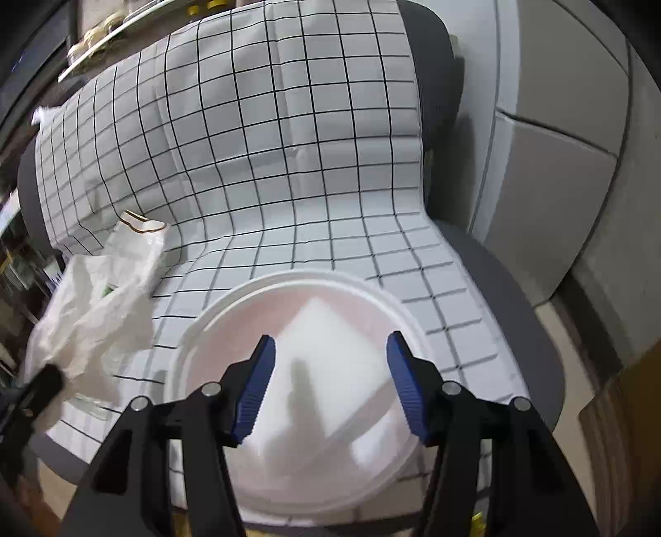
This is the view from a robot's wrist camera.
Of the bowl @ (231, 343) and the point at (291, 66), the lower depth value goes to the bowl @ (231, 343).
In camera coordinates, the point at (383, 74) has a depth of 24 cm.
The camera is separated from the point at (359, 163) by 30 cm.
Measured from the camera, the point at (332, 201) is 34 cm away.
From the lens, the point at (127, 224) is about 27 cm away.
